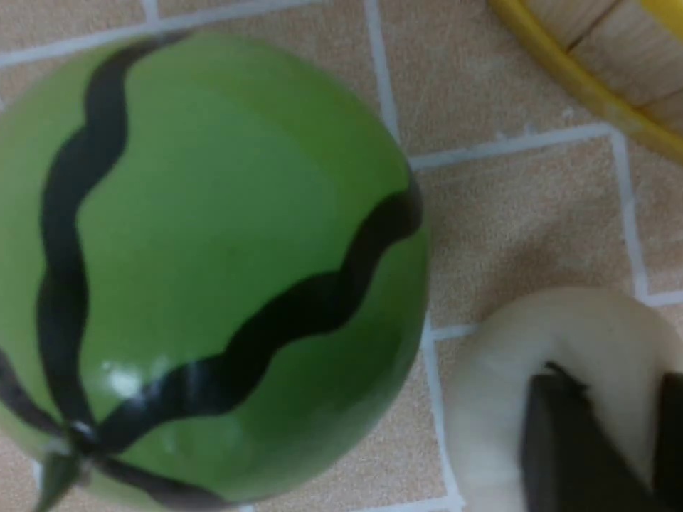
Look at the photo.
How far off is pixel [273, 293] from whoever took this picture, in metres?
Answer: ~0.075m.
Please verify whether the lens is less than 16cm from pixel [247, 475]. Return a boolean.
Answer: True
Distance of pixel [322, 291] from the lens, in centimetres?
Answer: ~7.8cm.
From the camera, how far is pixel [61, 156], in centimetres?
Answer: ~7.8cm.
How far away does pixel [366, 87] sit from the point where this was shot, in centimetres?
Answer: ~14.2cm.
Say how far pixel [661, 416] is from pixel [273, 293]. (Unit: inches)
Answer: ~2.8in.
